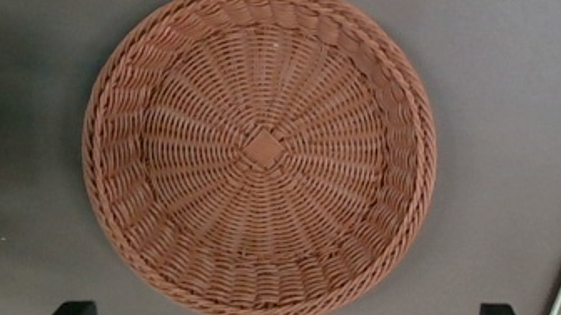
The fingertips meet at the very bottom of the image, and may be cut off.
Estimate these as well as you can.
gripper lateral delta to the basket near <261, 155> ... left 5.7 cm
the basket near <261, 155> observed depth ... 57.6 cm
